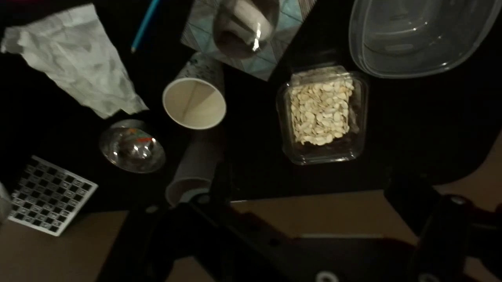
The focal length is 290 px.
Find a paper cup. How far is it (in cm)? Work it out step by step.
Pixel: (194, 103)
Opposite edges: (177, 123), (222, 70)
Size in the image = sqrt((222 - 177)^2 + (123 - 70)^2) = 70 px
True size ≈ 10.5 cm
Distance = focal length * true size / size in the image = 290 * 10.5 / 70 = 43.5 cm
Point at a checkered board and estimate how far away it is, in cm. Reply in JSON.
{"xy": [55, 192], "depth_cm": 70.1}
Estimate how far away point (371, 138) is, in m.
0.590
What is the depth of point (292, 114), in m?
0.519
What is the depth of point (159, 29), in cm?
45.0
